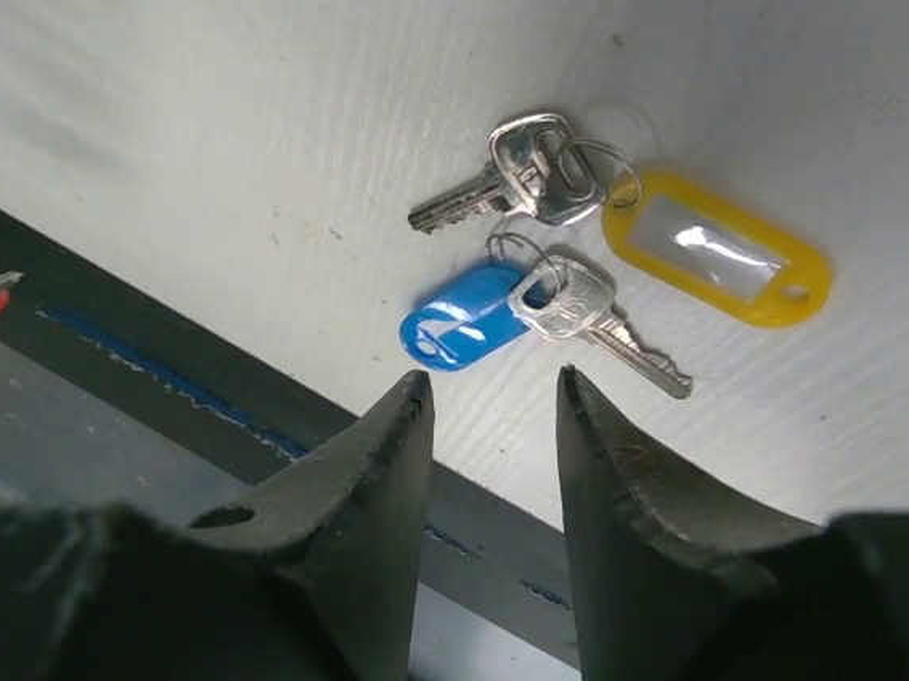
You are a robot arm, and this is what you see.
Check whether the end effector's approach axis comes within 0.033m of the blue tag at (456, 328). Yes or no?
yes

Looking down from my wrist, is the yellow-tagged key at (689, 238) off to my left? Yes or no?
no

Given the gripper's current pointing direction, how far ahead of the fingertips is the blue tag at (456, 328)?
0.027m

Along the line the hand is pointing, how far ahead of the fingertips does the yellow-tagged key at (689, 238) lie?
0.016m

